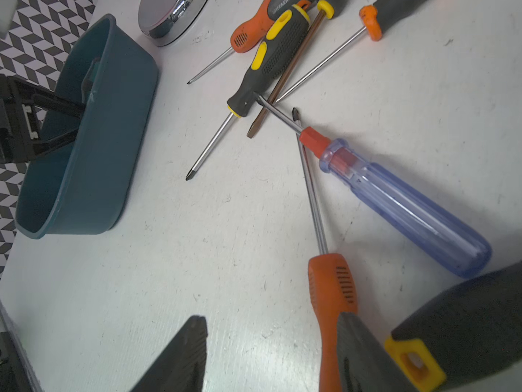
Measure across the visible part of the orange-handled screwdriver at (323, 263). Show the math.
True size ≈ 1.8 cm
Edge pixels: (308, 265), (346, 261)
Apparent size = √((346 - 308)² + (265 - 261)²) = 38 px
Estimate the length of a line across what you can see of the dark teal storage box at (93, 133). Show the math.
True size ≈ 19.6 cm
Edge pixels: (59, 233), (128, 36)
Apparent size = √((128 - 59)² + (233 - 36)²) = 209 px
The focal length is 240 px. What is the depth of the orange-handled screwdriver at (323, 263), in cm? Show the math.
Distance = focal length × true size / apparent size = 240 × 1.8 / 38 = 11.4 cm
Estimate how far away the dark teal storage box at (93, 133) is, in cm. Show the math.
Distance = focal length × true size / apparent size = 240 × 19.6 / 209 = 22.5 cm
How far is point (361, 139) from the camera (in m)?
0.14
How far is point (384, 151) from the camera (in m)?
0.13
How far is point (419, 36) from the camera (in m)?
0.14
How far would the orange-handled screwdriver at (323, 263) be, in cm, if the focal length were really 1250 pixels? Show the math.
Distance = focal length × true size / apparent size = 1250 × 1.8 / 38 = 59.2 cm
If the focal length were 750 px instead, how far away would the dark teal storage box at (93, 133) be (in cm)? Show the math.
Distance = focal length × true size / apparent size = 750 × 19.6 / 209 = 70.3 cm
